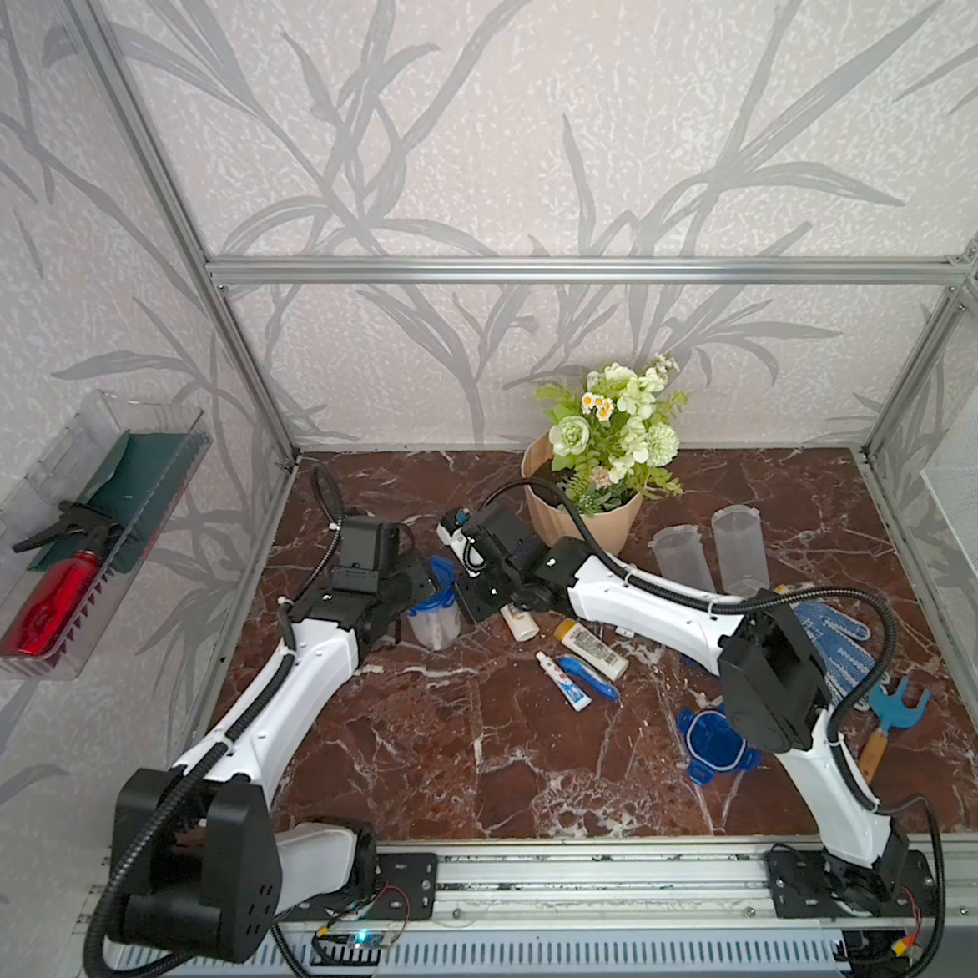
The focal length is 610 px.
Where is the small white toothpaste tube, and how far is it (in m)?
(578, 700), 0.899 m
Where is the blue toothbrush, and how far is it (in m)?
(570, 665), 0.927 m
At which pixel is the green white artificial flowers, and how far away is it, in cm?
(611, 443), 86.0 cm
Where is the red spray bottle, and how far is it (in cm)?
(47, 618), 59.2 cm
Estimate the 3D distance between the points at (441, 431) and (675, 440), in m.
0.55
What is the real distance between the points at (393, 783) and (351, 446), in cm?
68.5
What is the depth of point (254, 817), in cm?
41.5
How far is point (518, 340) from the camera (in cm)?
109.1
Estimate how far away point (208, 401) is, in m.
1.01
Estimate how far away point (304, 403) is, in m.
1.19
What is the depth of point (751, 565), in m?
1.00
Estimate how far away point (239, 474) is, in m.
1.10
